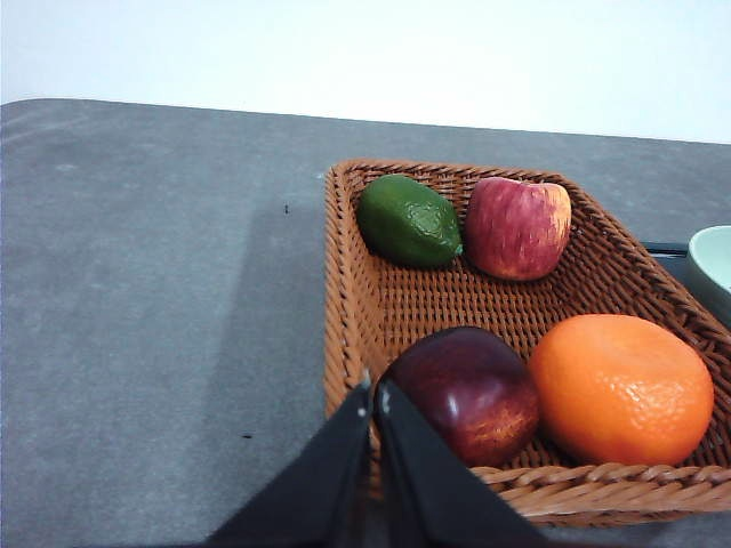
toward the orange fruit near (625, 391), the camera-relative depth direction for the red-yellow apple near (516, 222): closer
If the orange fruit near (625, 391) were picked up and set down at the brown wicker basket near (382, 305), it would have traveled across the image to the left.
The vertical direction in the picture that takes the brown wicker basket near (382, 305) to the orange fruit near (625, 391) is down.
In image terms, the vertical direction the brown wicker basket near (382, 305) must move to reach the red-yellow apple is up.
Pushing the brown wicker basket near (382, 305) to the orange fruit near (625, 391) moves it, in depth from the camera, closer
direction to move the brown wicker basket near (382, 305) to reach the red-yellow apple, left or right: right
